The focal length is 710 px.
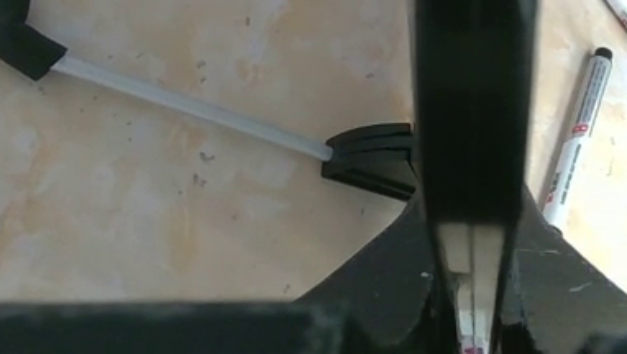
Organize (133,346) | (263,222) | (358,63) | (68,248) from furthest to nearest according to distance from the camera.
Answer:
(358,63) → (263,222) → (68,248) → (133,346)

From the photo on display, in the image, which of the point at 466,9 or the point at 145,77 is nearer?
the point at 466,9

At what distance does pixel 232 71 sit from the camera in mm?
225

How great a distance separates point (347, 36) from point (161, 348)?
0.715 ft

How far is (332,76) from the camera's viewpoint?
243mm

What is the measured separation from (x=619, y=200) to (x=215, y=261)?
190 mm

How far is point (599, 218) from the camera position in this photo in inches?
11.73

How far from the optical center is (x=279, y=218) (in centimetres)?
22.5

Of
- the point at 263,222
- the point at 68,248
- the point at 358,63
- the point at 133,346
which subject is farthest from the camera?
the point at 358,63

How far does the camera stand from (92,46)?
0.678ft

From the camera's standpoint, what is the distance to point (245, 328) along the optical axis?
0.128 ft

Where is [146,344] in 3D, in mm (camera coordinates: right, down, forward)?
(-8, 8, 39)

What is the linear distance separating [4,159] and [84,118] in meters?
0.021

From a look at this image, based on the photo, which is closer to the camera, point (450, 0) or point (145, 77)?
point (450, 0)

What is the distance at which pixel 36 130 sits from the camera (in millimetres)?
196

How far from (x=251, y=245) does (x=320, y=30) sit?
0.076m

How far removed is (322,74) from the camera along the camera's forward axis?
0.241 m

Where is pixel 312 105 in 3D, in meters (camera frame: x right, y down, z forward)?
(0.000, -0.024, 0.237)

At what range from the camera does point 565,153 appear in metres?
0.286

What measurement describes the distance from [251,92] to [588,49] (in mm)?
177

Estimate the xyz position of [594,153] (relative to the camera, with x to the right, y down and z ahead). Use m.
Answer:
(0.126, -0.010, 0.304)

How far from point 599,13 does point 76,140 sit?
0.812 feet

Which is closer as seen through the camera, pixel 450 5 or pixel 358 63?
pixel 450 5
